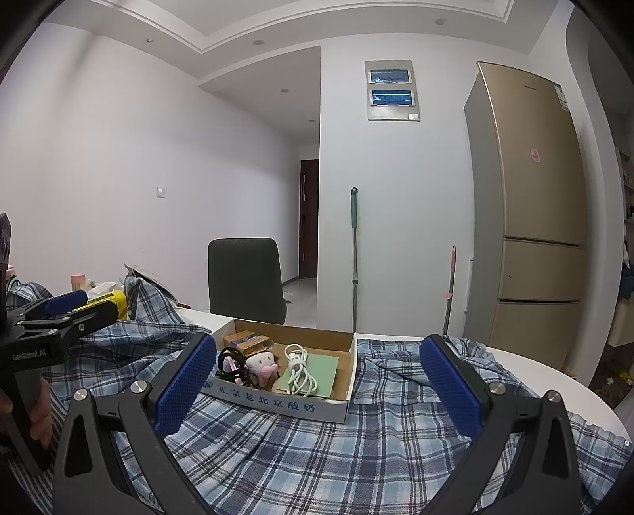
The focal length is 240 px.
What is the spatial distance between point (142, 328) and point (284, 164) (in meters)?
3.757

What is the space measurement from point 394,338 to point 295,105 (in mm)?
2931

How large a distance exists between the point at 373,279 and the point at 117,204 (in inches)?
71.50

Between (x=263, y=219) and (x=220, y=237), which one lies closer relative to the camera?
(x=220, y=237)

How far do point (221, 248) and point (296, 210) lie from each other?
3325mm

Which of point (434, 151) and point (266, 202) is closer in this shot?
point (434, 151)

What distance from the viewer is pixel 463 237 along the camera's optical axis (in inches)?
47.81

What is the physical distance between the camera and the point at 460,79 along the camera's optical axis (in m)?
1.026

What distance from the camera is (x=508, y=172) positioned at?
684mm

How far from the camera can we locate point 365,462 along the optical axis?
18.0 cm

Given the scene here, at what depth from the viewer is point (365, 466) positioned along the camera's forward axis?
0.576ft

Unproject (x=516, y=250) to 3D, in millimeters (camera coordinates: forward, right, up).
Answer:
(716, 786, 54)

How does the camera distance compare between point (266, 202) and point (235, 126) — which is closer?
point (235, 126)

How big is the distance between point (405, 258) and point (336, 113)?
3.338 feet

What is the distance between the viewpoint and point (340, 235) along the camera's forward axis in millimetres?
1460

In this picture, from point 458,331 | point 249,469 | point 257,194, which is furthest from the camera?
point 257,194

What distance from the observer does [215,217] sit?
7.641 feet

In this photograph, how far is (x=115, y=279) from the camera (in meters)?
1.297

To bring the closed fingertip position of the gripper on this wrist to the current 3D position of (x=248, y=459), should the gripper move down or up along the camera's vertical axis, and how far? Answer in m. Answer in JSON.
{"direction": "down", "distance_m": 0.157}

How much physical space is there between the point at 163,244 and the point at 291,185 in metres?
2.689

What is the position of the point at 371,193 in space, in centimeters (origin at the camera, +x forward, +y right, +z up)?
(136.9, 33.1, 42.2)

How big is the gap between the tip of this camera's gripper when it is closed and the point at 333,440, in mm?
179

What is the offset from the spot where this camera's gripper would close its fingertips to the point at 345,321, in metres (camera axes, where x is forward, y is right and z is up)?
(1.385, 0.189, -0.321)

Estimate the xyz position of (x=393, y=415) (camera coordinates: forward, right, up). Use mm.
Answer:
(249, 96, -187)

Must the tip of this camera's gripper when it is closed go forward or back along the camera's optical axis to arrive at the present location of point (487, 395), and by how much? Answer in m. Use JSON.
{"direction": "back", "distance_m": 0.071}

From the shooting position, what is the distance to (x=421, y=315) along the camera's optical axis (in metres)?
1.353

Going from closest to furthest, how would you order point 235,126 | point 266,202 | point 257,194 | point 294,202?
point 235,126 < point 257,194 < point 266,202 < point 294,202
